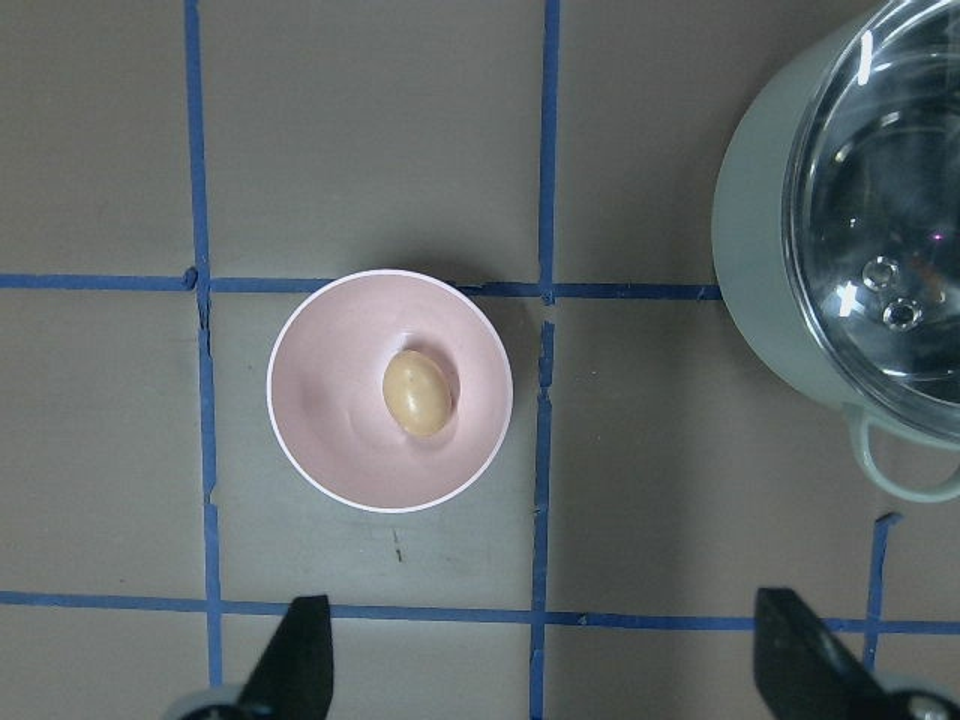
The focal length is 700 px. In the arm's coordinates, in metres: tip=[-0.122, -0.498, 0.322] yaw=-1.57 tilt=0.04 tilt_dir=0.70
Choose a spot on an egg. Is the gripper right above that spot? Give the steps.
Egg: at (417, 398)
Going straight down, the gripper lands at: (519, 406)
Gap right in the image ≈ -0.066 m
Gap up in the image ≈ 0.013 m
Image right, in the arm's axes = (cos(yaw), sin(yaw)) = (cos(-1.57), sin(-1.57)) = (0.001, -1.000)
Image up, in the arm's axes = (-sin(yaw), cos(yaw)) = (1.000, 0.001)
Move = gap right × image right + gap up × image up = -0.066 × (0.001, -1.000) + 0.013 × (1.000, 0.001) = (0.013, 0.066) m
Goal = tip + move = (-0.122, -0.498) + (0.013, 0.066) = (-0.109, -0.432) m
Distance to move = √(0.013² + 0.066²) = 0.067 m
Lined up (within 0.02 m)? 0.067 ≥ 0.02, so no
